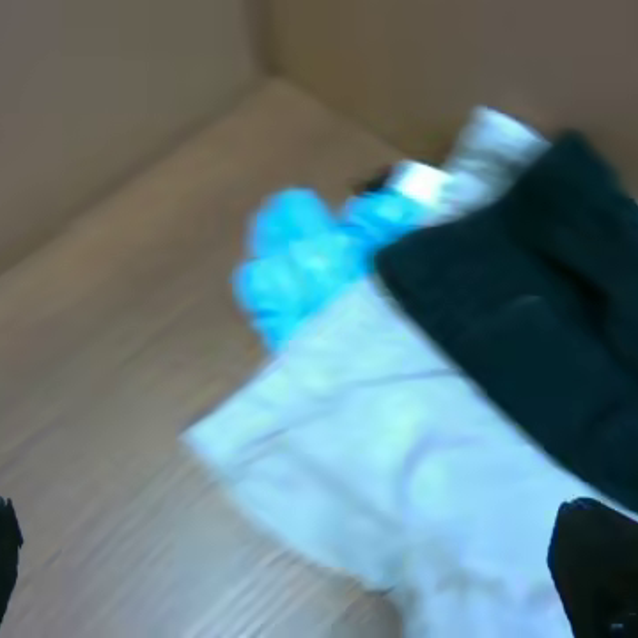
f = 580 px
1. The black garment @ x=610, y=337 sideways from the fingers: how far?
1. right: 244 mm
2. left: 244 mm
1
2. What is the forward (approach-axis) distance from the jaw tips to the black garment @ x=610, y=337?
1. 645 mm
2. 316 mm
2
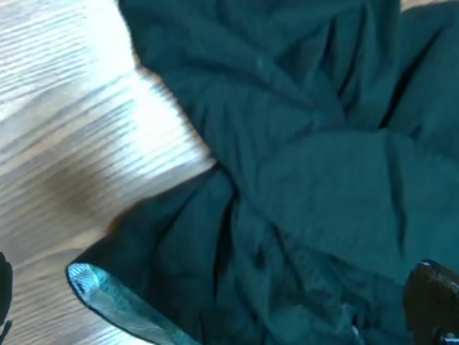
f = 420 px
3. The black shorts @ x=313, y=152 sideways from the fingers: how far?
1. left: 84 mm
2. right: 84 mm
2
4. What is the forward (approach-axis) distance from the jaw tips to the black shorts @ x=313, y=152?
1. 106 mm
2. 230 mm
2
